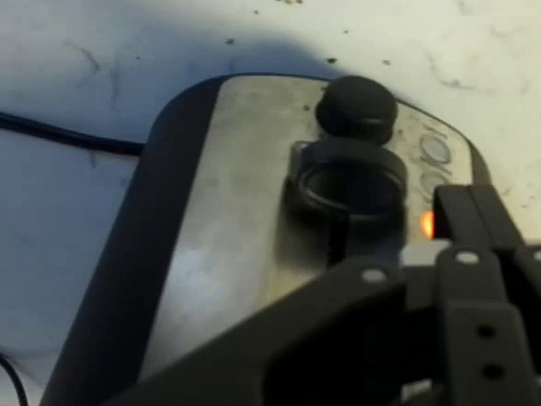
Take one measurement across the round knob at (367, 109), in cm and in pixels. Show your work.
Actual size: about 2.7 cm
Edge pixels: (319, 100), (396, 115)
Apparent size = sqrt((396 - 319)^2 + (115 - 100)^2) = 78 px
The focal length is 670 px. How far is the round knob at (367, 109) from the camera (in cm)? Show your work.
Depth = focal length * actual size / apparent size = 670 * 2.7 / 78 = 23.2 cm
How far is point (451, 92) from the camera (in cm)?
28.1
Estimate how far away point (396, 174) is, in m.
0.214
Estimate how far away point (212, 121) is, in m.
0.236
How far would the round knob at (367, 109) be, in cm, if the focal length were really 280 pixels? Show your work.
Depth = focal length * actual size / apparent size = 280 * 2.7 / 78 = 9.7 cm
